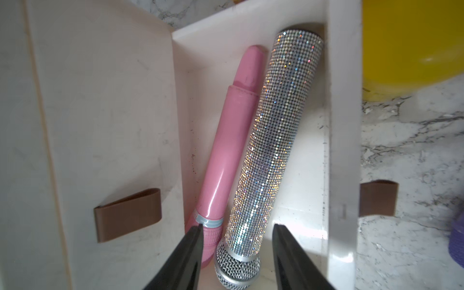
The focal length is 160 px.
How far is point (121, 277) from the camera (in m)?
0.10
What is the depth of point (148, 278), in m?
0.12
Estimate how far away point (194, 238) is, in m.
0.09
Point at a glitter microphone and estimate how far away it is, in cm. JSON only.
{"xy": [297, 49], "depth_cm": 12.0}
